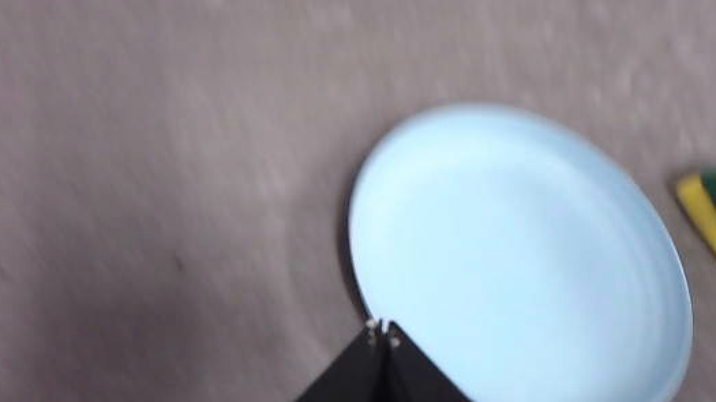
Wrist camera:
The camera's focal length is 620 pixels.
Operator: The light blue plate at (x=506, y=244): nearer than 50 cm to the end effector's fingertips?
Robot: yes
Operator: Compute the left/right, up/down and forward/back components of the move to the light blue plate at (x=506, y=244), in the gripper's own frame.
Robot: right by 7.4 cm, down by 7.2 cm and forward by 22.5 cm
